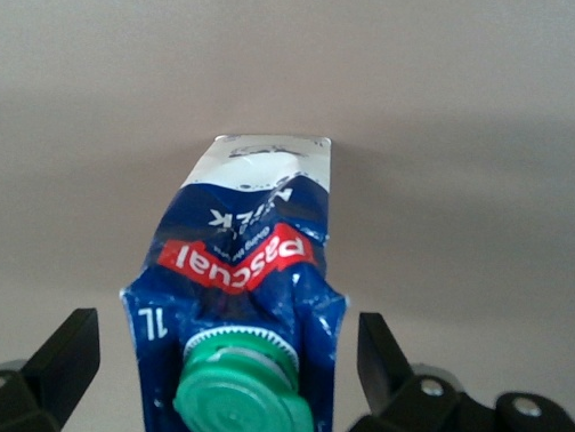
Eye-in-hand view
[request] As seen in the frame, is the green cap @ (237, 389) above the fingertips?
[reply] No
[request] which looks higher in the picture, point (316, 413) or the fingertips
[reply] The fingertips
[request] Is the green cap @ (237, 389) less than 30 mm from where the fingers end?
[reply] No
